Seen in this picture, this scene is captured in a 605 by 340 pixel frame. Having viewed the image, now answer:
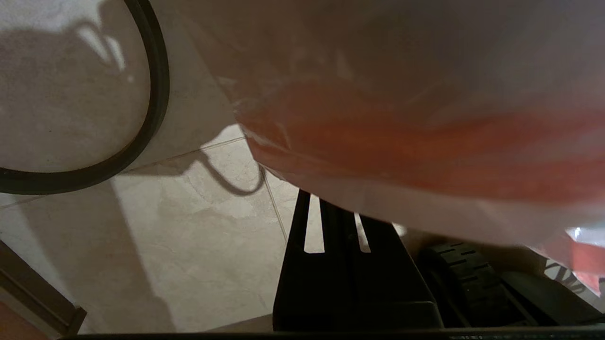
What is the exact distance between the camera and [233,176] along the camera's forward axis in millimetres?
356

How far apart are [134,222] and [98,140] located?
0.347ft

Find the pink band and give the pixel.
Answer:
[401,123]

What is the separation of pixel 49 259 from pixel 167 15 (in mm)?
314

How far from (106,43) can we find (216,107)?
4.19 inches

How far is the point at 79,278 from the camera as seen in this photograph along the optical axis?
15.06 inches

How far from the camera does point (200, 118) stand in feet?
1.041

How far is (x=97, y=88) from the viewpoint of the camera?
28.3 cm

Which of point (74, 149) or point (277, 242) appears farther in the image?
point (277, 242)

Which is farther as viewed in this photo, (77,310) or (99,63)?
(77,310)

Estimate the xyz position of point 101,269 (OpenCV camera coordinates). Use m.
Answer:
(-0.250, 0.119, 0.382)

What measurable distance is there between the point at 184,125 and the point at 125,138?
0.194 ft

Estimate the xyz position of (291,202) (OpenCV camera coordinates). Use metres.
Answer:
(-0.014, 0.037, 0.393)

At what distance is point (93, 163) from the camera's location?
1.028ft

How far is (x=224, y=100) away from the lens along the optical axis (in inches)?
12.35

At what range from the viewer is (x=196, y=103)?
309 millimetres

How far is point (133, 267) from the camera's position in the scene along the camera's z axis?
39.0 cm
